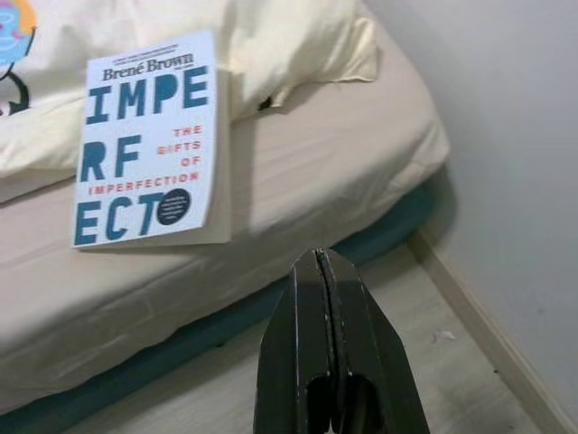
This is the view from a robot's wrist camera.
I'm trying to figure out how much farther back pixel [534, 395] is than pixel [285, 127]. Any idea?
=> 216 millimetres
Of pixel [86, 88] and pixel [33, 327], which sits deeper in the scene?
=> pixel [86, 88]
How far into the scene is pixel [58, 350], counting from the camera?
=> 342 millimetres
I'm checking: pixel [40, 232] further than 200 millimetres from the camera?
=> yep
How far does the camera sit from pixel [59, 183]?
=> 350 millimetres
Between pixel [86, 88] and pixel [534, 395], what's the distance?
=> 798 millimetres
